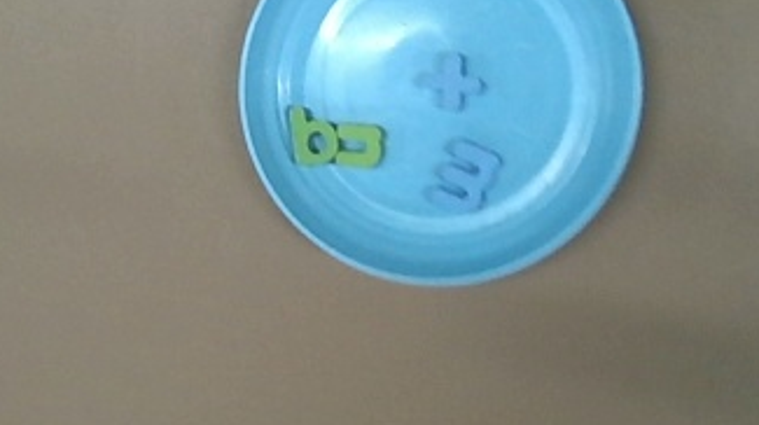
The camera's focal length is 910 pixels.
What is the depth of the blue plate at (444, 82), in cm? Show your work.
Real size ≈ 19.9 cm
Edge pixels: (241, 86), (641, 86)
Apparent size = 641 − 241 = 400 px
Distance = focal length × real size / apparent size = 910 × 19.9 / 400 = 45.3 cm
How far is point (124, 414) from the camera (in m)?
0.54
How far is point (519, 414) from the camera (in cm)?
48.2
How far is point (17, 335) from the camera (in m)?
0.55
